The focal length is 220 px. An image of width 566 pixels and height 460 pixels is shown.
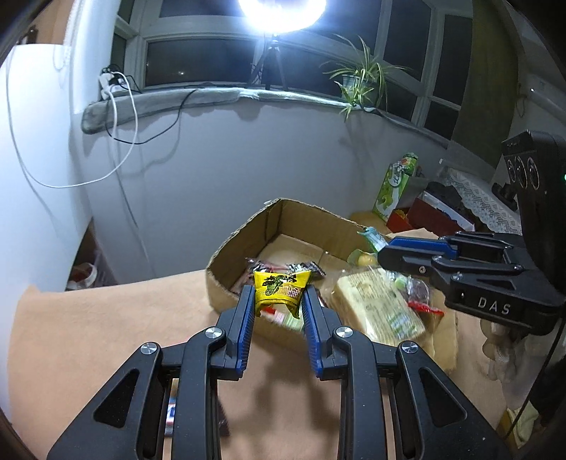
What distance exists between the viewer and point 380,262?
0.150 m

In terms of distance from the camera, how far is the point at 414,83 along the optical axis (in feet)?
4.264

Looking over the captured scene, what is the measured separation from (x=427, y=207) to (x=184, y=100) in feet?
2.843

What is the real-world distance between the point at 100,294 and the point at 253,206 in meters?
0.544

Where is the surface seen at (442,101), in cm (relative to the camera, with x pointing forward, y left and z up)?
(130.3, -152.1, 125.1)

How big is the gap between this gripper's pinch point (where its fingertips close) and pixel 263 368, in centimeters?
10.3

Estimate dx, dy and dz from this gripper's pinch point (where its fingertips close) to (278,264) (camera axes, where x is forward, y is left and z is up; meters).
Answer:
(0.143, 0.000, -0.002)

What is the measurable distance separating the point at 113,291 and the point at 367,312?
0.287 meters

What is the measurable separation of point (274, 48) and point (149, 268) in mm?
836

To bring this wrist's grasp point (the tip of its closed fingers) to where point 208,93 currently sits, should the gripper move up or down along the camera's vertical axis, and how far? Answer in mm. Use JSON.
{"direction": "up", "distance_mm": 379}

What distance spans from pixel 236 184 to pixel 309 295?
0.567 m

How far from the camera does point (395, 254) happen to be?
5.44 inches

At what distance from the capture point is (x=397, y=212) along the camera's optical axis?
81.0 cm

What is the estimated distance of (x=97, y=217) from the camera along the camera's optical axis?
1.616 ft

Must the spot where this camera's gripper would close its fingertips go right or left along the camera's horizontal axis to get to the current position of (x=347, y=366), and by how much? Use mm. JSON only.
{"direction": "right", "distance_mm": 23}

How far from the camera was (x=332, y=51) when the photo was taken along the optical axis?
102.3 cm

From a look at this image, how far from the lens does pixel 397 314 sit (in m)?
0.194

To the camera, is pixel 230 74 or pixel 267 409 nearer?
pixel 267 409

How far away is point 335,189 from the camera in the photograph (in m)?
0.782

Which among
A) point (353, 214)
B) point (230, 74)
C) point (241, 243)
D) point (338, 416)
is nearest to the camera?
point (338, 416)

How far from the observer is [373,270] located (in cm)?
23.8

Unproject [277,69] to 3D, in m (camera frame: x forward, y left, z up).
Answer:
(0.495, 0.004, 0.481)

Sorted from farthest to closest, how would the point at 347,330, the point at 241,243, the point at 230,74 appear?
1. the point at 230,74
2. the point at 241,243
3. the point at 347,330

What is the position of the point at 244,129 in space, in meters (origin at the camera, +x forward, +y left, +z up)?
(0.527, 0.093, 0.282)

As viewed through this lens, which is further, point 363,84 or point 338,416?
point 363,84

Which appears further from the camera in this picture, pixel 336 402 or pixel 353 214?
pixel 353 214

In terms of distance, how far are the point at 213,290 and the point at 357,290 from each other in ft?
0.478
